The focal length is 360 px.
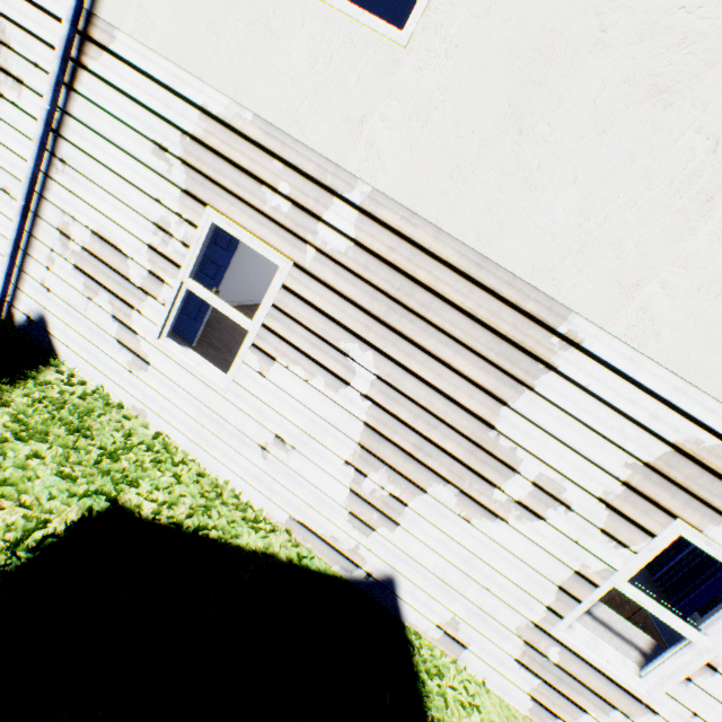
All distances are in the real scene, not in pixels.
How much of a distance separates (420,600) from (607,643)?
6.89 ft

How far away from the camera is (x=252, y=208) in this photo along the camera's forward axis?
11.2ft

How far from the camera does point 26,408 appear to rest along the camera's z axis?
11.3 ft

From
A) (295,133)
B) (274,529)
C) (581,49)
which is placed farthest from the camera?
(274,529)

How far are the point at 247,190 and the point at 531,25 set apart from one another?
2.57m

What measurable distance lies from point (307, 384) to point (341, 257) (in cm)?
127

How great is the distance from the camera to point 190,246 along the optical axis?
3652 mm

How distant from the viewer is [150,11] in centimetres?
330

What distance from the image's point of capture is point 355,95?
9.86 ft

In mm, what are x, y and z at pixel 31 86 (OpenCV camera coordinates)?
(-3438, -2862, 3762)

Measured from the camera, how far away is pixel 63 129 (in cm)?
376

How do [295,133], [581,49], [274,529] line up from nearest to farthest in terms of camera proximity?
[581,49], [295,133], [274,529]

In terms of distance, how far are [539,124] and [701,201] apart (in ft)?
4.14

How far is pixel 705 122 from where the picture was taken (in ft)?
8.16

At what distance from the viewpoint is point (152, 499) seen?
3.38m

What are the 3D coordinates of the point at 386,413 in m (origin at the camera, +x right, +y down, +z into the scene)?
(0.24, 0.50, 3.46)

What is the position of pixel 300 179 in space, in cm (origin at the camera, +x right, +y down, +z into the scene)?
(-54, -163, 325)

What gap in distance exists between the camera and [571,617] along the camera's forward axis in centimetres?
338

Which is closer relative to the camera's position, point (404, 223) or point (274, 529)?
point (404, 223)

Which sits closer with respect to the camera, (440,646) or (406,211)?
(406,211)

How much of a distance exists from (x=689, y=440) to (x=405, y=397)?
228cm

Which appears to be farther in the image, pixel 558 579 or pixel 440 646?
pixel 440 646

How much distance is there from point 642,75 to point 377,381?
9.80ft
